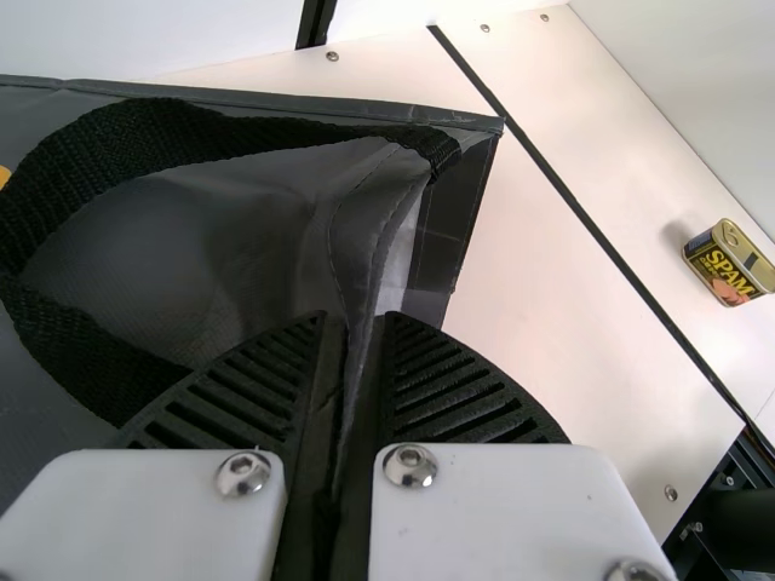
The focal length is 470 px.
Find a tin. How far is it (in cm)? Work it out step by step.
Location: (728, 263)
Edge pixels: (702, 233), (758, 297)
Size in pixels = √((758 - 702)² + (297 - 233)²) = 85 px
Real size ≈ 9.3 cm
Distance = focal length · real size / size in pixels = 470 · 9.3 / 85 = 51.4 cm
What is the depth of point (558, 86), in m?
0.647
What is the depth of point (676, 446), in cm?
45.6
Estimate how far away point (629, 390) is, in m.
0.464
